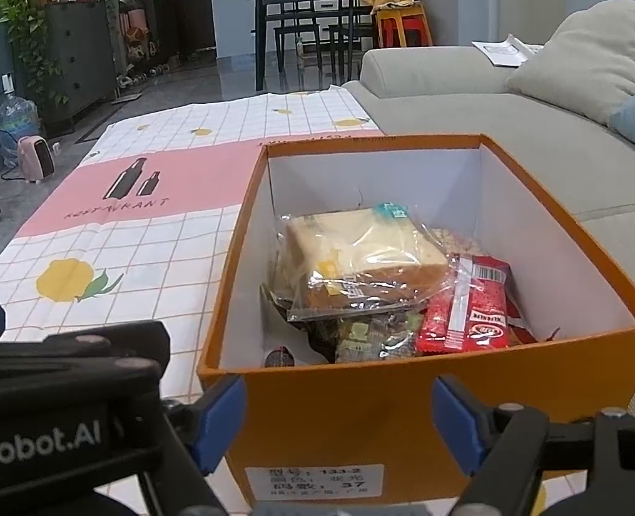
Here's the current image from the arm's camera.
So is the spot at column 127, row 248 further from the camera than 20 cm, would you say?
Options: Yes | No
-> Yes
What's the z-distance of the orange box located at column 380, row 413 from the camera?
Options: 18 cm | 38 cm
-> 18 cm
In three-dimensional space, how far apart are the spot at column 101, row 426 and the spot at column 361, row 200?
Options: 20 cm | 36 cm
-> 36 cm
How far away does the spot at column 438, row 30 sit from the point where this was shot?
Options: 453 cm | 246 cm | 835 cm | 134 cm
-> 246 cm
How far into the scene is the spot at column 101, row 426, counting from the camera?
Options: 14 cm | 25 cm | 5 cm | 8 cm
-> 8 cm
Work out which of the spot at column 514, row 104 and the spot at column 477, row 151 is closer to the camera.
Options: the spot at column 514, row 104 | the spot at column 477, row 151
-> the spot at column 477, row 151
